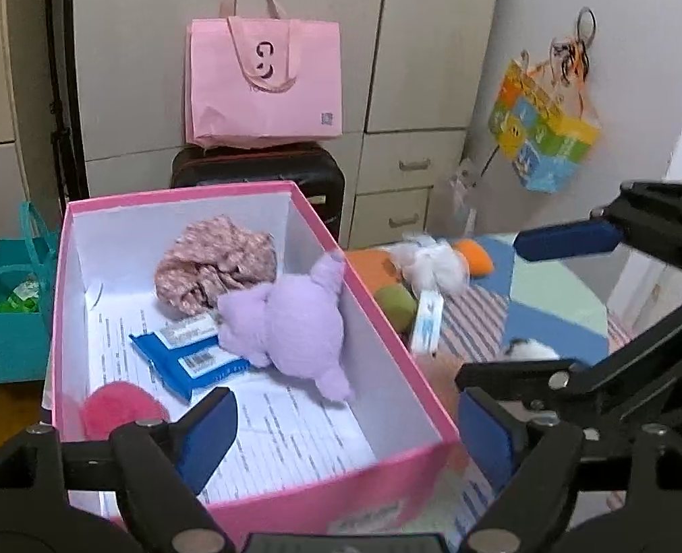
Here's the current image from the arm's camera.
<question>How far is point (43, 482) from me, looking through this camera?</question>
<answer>around 6.6 cm</answer>
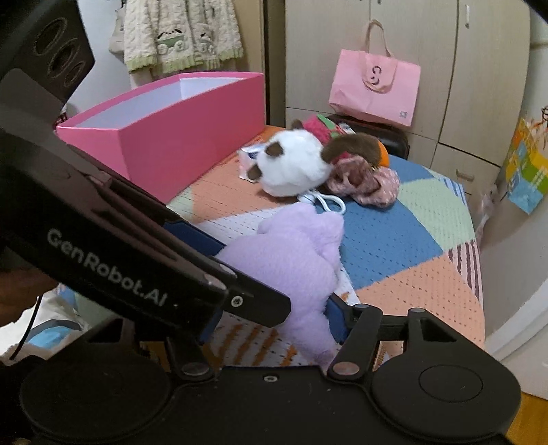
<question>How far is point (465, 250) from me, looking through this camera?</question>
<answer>around 22.9 cm</answer>
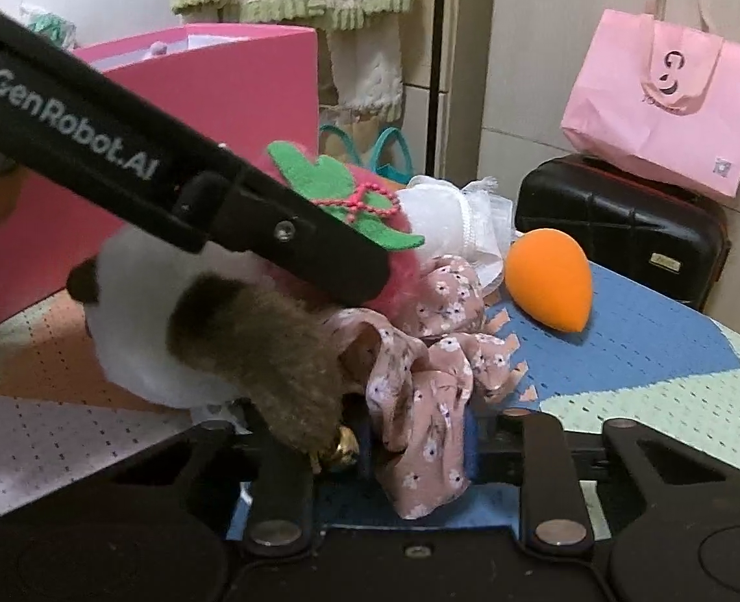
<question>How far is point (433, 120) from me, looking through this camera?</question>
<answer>around 82.4 cm</answer>
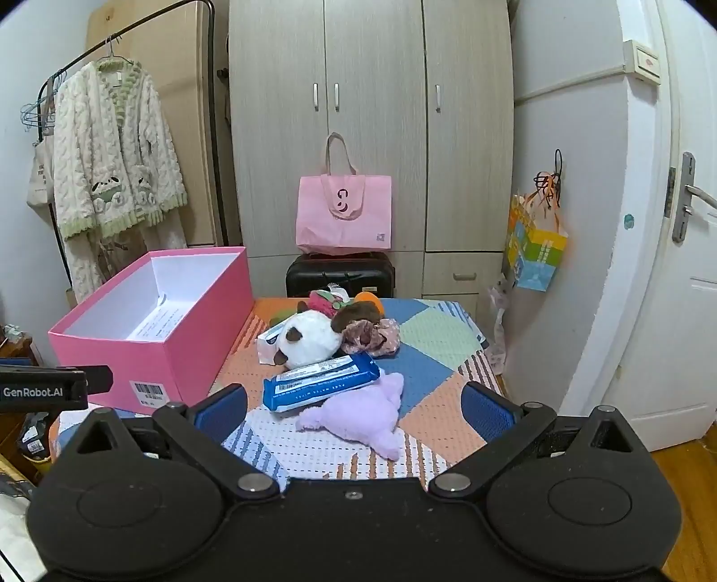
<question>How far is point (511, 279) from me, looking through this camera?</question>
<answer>around 124.4 cm</answer>
